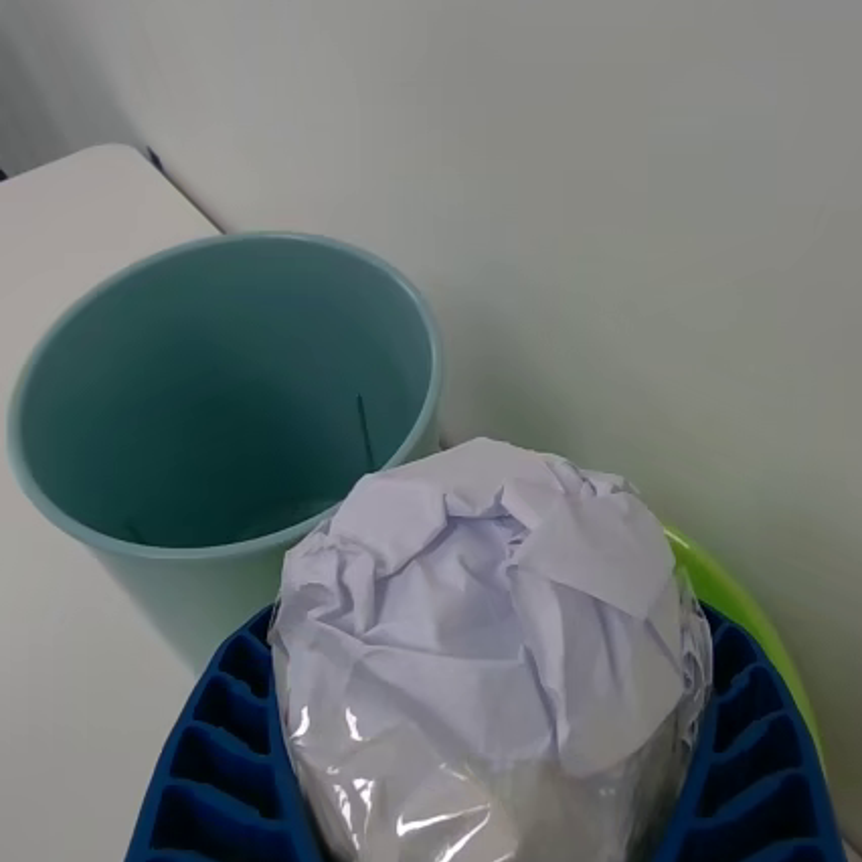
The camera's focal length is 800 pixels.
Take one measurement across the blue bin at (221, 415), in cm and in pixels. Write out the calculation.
Physical span ~ 16.6 cm
Edges: (45, 515), (400, 277)
Span in the image = sqrt((400 - 45)**2 + (515 - 277)**2) = 427 px
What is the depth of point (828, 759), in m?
0.382
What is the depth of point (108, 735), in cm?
43.2
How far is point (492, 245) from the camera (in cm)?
40.1
